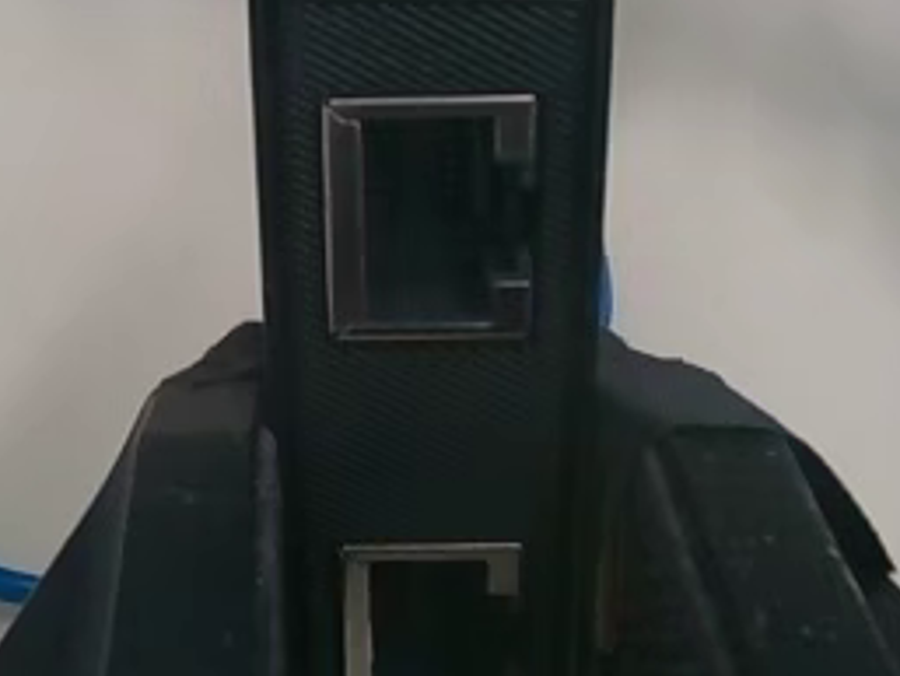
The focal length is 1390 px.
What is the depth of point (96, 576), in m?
0.07
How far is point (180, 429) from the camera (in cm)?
7.7
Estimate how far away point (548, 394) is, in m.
0.08
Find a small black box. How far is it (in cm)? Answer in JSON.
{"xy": [432, 12], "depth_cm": 7.5}
